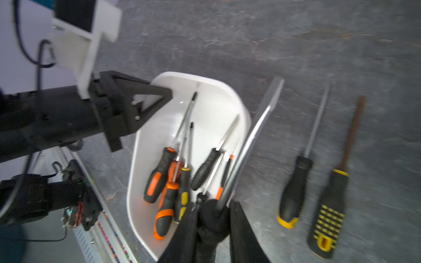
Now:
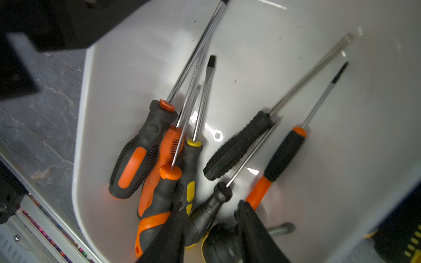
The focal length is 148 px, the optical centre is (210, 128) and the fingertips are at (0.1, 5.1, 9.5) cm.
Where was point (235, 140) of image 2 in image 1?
[202, 165]
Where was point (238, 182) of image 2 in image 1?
[209, 191]
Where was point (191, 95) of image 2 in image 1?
[182, 143]
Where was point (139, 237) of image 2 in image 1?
[155, 223]
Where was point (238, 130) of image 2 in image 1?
[204, 159]
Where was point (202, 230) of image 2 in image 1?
[190, 223]
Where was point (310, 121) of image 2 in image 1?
[234, 152]
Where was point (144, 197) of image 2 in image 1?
[160, 201]
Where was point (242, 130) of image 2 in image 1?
[206, 159]
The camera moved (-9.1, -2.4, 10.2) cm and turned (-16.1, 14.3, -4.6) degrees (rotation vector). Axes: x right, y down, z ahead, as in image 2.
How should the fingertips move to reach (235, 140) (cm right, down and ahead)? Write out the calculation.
In image 1: (202, 165)
Lens distortion: small
Without the rotation = (202, 165) rotated by (16.1, -14.3, 4.6) degrees = (163, 121)
Parallax in x = 163 − 235 = -72 px
Pixels from centre = 163 − 210 = -47 px
Depth = (focal length × move right − pixels from centre × move ahead) / parallax = (148 × (-9.1) − (-47) × 10.2) / (-72) = (-1346.8 − (-479.4)) / (-72) = -867.4 / (-72) = 12.0 cm
Right of the camera = (x − centre x) × depth / focal length = (235 − 210) × 12.0 / 148 = 2.0 cm
Down from the camera = (y − centre y) × depth / focal length = (140 − 128) × 12.0 / 148 = 1.0 cm
Offset = (right, down, depth) − fingertips = (2.0, 1.0, 12.0) − (0.1, 5.1, 9.5) = (1.9, -4.1, 2.5) cm
Between the fingers? no
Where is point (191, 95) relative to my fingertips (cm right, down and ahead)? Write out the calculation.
In image 1: (182, 143)
Lens distortion: small
Without the rotation = (182, 143) rotated by (16.1, -14.3, 4.6) degrees = (141, 96)
Parallax in x = 141 − 191 = -50 px
Pixels from centre = 141 − 210 = -69 px
Depth = (focal length × move right − pixels from centre × move ahead) / parallax = (148 × (-9.1) − (-69) × 10.2) / (-50) = (-1346.8 − (-703.8)) / (-50) = -643 / (-50) = 12.9 cm
Right of the camera ≈ -1.7 cm
Down from the camera ≈ -2.7 cm
Offset = (right, down, depth) − fingertips = (-1.7, -2.7, 12.9) − (0.1, 5.1, 9.5) = (-1.8, -7.8, 3.4) cm
Between the fingers? no
